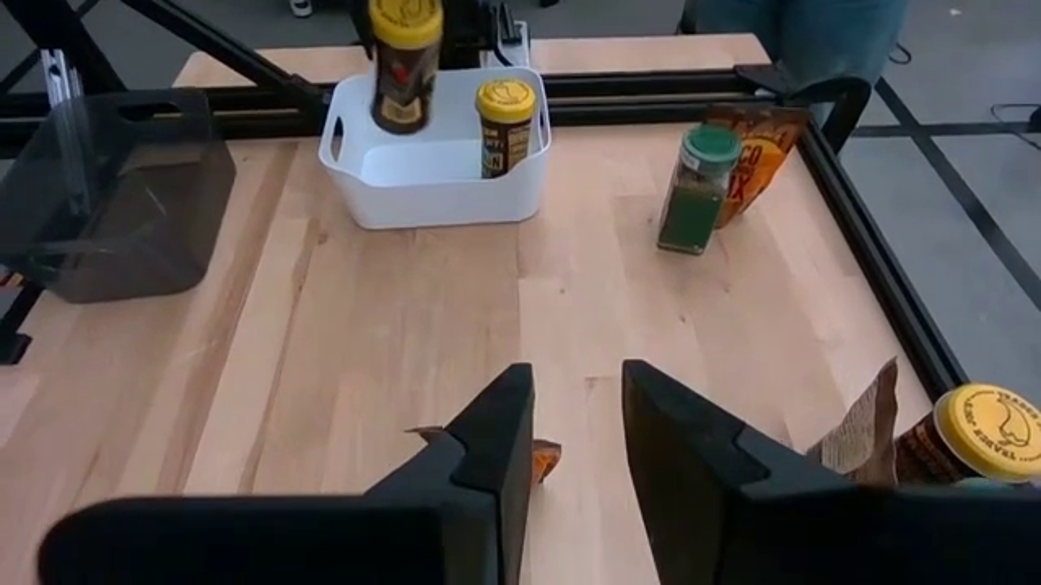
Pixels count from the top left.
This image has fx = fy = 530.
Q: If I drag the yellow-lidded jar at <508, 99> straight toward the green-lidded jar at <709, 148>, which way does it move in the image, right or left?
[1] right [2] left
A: [1]
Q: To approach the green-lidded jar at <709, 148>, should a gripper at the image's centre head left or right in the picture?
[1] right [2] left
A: [1]
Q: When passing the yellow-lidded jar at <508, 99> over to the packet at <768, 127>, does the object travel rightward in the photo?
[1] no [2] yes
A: [2]
